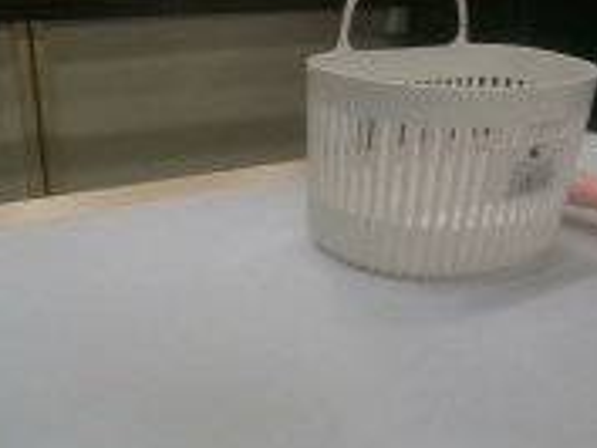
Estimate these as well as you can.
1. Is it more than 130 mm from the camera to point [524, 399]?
yes
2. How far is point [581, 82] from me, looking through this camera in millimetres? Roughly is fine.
around 366 mm
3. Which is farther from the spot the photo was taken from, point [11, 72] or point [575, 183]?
point [11, 72]
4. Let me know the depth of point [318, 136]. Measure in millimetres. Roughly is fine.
around 388 mm
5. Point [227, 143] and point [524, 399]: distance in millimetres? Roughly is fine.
around 1485 mm
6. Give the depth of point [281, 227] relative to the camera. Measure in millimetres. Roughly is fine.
around 441 mm
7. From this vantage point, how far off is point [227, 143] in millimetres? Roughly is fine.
around 1729 mm
